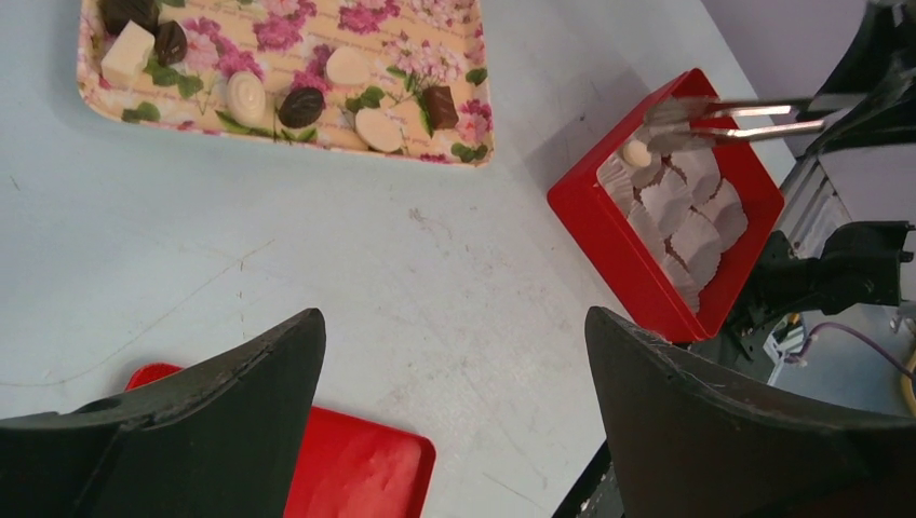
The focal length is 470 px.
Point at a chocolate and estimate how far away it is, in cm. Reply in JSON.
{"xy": [304, 103], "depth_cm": 34.0}
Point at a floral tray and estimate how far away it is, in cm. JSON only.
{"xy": [274, 38], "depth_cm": 35.1}
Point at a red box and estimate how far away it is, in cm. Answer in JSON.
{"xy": [590, 215], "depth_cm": 42.6}
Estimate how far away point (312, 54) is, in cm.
36.3
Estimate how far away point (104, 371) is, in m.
0.266
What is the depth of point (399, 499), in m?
0.329
